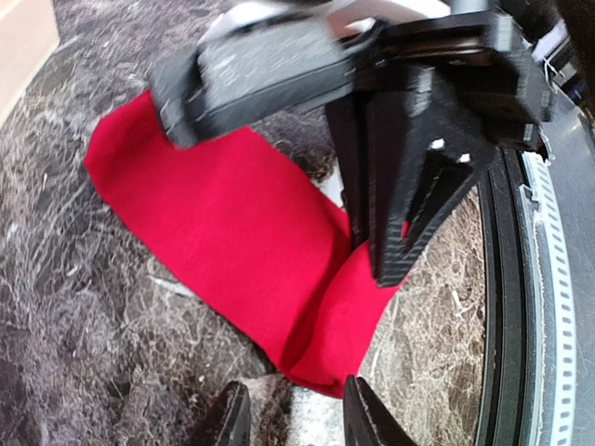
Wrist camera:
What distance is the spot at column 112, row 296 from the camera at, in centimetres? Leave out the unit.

11.4

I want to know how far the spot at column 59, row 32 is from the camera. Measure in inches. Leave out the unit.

6.4

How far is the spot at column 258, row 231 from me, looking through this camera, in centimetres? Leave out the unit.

13.9

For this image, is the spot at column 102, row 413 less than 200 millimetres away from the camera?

Yes

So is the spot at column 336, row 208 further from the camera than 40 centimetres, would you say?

No

